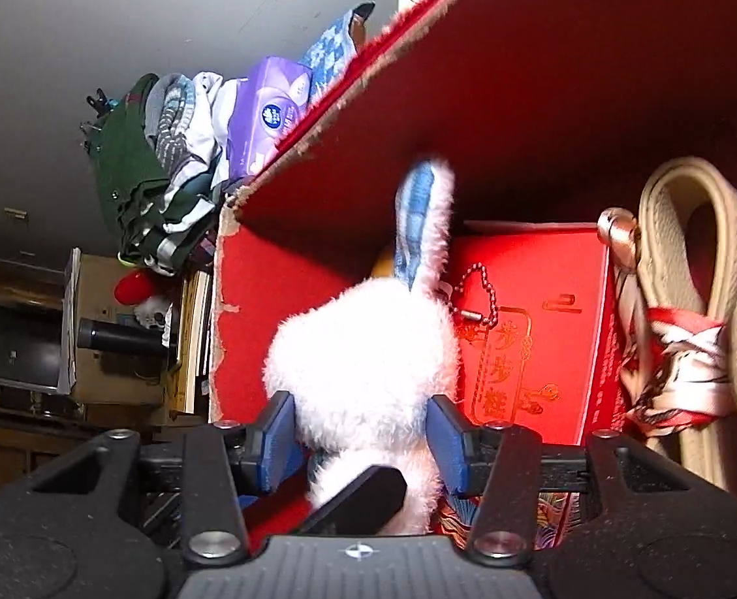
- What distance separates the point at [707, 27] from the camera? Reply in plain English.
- 0.097 metres from the camera.
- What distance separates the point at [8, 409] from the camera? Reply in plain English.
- 2.926 metres from the camera.
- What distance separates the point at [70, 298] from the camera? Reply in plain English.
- 1.081 metres from the camera.
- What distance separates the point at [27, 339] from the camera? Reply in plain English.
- 3.065 metres from the camera.
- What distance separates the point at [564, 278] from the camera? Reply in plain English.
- 0.158 metres from the camera.
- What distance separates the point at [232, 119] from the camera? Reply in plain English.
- 0.531 metres from the camera.
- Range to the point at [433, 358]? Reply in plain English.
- Around 0.164 metres.
